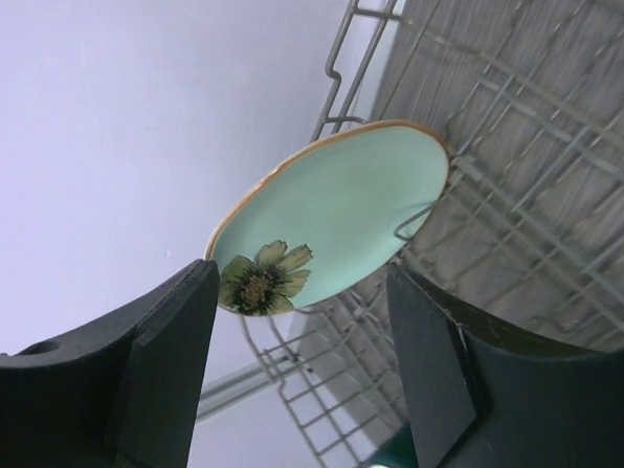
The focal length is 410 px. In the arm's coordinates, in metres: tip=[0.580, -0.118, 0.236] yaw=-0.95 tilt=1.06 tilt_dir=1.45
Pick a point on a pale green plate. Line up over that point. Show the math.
Pale green plate: pixel (334, 201)
Where the gripper would land: (553, 199)
Gap right in the image ≈ -0.101 m
Gap up in the image ≈ -0.004 m
Image right, in the arm's axes = (cos(yaw), sin(yaw)) = (cos(-0.95), sin(-0.95)) = (0.582, -0.813)
Image up, in the arm's axes = (-sin(yaw), cos(yaw)) = (0.813, 0.582)
Move = gap right × image right + gap up × image up = -0.101 × (0.582, -0.813) + (-0.004) × (0.813, 0.582) = (-0.062, 0.080) m
Target = tip + move = (0.580, -0.118) + (-0.062, 0.080) = (0.518, -0.038) m
Distance to move = √((-0.062)² + 0.080²) = 0.101 m
Lined up before the move (within 0.02 m)? 0.101 ≥ 0.02, so no
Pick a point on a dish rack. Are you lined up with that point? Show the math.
Dish rack: pixel (517, 60)
Where the gripper would land: (553, 199)
Gap right in the image ≈ -0.034 m
Gap up in the image ≈ 0.092 m
Image right, in the arm's axes = (cos(yaw), sin(yaw)) = (cos(-0.95), sin(-0.95)) = (0.582, -0.813)
Image up, in the arm's axes = (-sin(yaw), cos(yaw)) = (0.813, 0.582)
Move = gap right × image right + gap up × image up = -0.034 × (0.582, -0.813) + 0.092 × (0.813, 0.582) = (0.055, 0.081) m
Target = tip + move = (0.580, -0.118) + (0.055, 0.081) = (0.635, -0.037) m
Distance to move = √(0.055² + 0.081²) = 0.098 m
Lined up (within 0.02 m)? 0.098 ≥ 0.02, so no
